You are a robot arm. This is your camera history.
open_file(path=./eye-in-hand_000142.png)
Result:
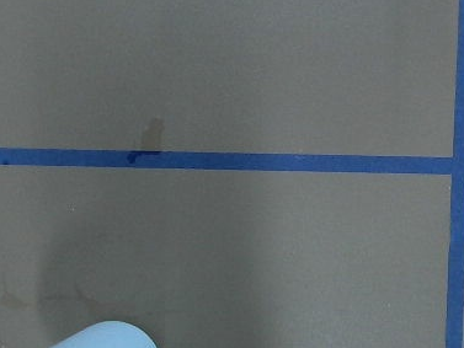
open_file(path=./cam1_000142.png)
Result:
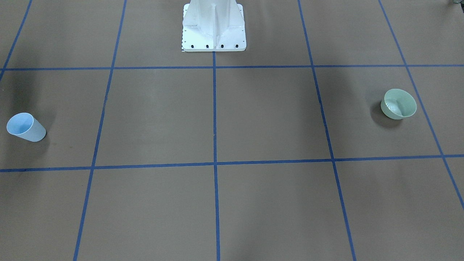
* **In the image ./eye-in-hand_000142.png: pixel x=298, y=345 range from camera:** 337 millimeters
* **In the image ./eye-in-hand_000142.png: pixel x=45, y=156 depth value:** 344 millimeters
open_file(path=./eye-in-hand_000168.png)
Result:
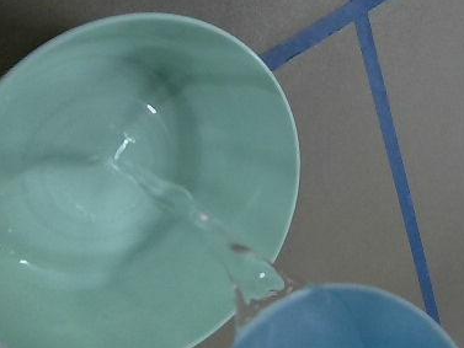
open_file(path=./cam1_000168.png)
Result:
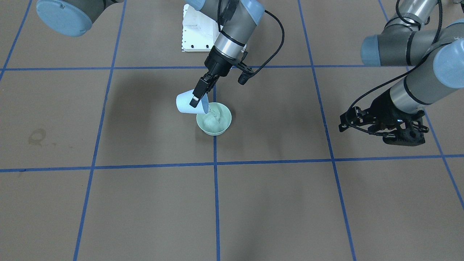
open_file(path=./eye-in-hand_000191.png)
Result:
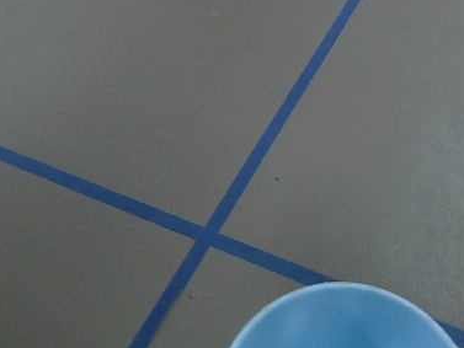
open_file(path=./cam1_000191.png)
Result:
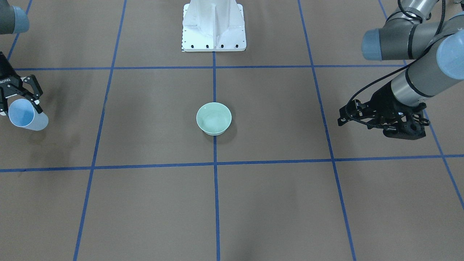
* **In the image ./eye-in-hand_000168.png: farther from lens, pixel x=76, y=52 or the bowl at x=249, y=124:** The bowl at x=249, y=124
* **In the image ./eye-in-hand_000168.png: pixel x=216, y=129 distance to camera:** 230 millimeters
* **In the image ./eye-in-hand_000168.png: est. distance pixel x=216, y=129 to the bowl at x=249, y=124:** 17 millimeters
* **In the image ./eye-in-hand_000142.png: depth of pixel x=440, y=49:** 310 millimeters
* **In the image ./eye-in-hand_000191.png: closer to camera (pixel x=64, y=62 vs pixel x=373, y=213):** Pixel x=373, y=213
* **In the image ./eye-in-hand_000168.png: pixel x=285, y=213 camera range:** 222 millimeters
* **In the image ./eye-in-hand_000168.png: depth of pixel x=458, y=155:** 353 millimeters
